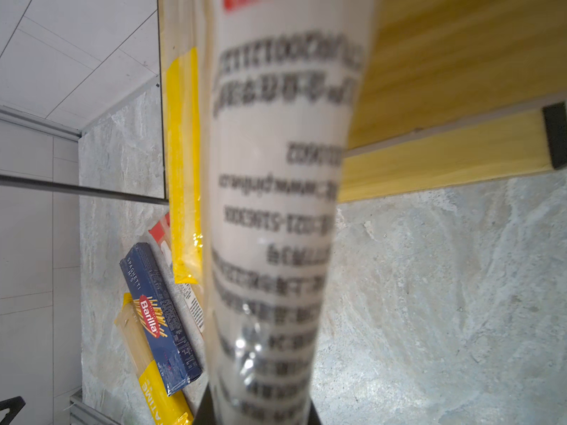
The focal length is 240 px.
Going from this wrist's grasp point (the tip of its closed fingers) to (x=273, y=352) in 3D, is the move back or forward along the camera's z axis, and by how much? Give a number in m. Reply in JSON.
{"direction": "back", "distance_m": 0.037}

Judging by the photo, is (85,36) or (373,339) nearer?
(373,339)

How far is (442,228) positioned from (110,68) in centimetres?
67.7

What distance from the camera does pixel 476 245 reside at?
25.7cm

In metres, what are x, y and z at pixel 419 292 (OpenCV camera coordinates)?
(0.149, 0.084, 0.275)

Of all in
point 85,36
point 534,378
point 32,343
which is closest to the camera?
point 534,378

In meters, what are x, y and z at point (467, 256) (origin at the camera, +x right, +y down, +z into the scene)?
(0.187, 0.043, 0.260)

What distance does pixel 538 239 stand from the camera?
0.238 m

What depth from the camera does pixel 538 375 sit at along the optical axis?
232 mm

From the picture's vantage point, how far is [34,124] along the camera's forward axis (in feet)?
2.081

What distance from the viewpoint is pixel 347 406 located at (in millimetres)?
301

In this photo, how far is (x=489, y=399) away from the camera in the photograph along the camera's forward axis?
0.802 ft

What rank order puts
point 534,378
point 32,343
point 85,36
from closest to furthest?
1. point 534,378
2. point 85,36
3. point 32,343

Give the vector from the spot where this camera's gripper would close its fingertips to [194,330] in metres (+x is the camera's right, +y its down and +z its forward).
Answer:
(-0.156, 0.145, 0.320)

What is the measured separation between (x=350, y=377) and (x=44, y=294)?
2.714ft

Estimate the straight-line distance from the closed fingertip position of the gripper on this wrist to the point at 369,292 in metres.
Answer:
0.237

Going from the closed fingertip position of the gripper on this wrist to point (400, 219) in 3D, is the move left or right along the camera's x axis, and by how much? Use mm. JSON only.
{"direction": "right", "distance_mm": 142}

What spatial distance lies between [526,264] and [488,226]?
4.2 cm

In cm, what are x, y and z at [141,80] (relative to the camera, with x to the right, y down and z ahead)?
(-33.8, -29.0, 55.2)

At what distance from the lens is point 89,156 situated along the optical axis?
2.180ft

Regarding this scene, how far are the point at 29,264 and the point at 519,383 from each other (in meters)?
0.995

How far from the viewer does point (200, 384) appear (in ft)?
1.333

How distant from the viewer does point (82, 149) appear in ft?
2.261

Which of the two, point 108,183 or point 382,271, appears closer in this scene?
point 382,271

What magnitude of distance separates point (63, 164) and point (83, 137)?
0.328ft

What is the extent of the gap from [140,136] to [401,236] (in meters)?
0.581

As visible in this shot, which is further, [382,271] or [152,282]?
[152,282]
